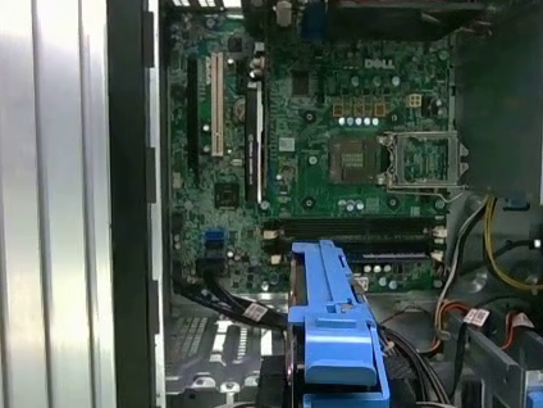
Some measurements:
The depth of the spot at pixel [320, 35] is 0.406 m.
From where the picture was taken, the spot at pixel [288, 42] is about 0.432 m away.
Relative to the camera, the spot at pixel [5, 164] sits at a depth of 0.459 m.
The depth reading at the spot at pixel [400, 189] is 0.446 m.
